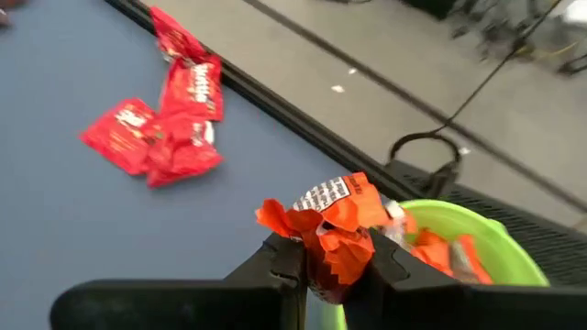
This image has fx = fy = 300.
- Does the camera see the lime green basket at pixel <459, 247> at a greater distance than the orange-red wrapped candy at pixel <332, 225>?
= Yes
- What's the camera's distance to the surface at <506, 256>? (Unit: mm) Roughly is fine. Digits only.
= 206
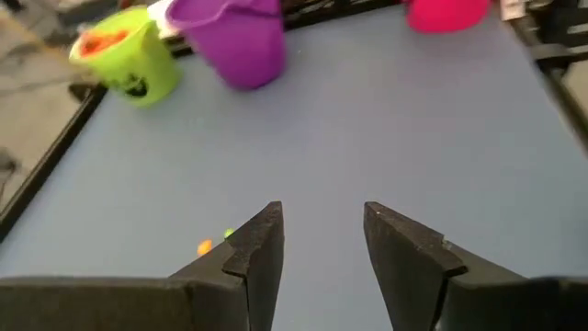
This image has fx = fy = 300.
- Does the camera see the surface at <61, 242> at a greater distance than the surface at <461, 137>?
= Yes
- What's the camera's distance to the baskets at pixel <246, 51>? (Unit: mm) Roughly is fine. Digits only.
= 403
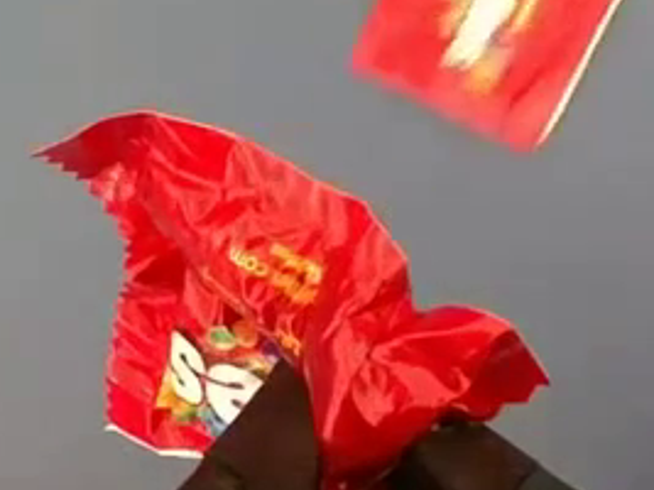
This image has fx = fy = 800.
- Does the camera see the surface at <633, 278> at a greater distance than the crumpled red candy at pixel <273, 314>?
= Yes
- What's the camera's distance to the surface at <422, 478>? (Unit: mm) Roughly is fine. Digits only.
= 78
